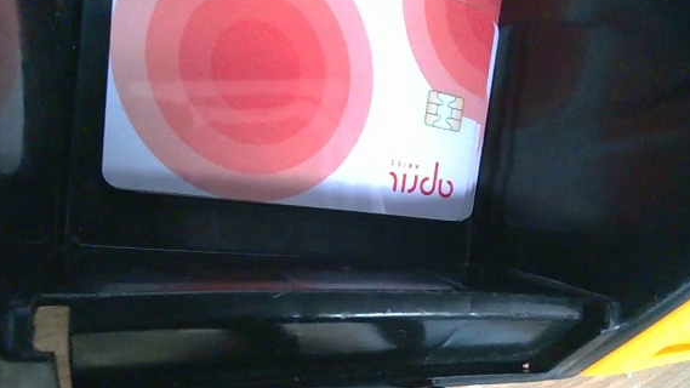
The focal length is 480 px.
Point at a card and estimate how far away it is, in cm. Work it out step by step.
Location: (301, 79)
Endpoints: (110, 60), (487, 96)
Apparent span = √((487 - 110)² + (96 - 60)²) = 379 px
Real span ≈ 8.7 cm
Depth = focal length · real span / apparent span = 480 · 8.7 / 379 = 11.0 cm
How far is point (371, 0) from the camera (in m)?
0.109
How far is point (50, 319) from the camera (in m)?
0.058
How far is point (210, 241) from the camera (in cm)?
10.3
